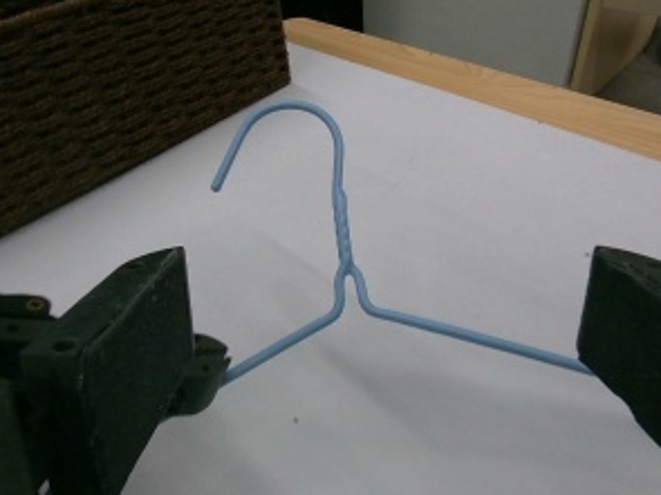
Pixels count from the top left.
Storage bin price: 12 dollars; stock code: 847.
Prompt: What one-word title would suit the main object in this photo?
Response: Hanger

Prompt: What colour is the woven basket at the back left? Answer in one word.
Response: Brown

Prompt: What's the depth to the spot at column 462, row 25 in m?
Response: ~1.448 m.

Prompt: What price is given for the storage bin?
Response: The storage bin's price is 12 dollars.

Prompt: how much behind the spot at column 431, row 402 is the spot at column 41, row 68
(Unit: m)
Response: ~0.092 m.

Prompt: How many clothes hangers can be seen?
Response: There is one clothes hanger.

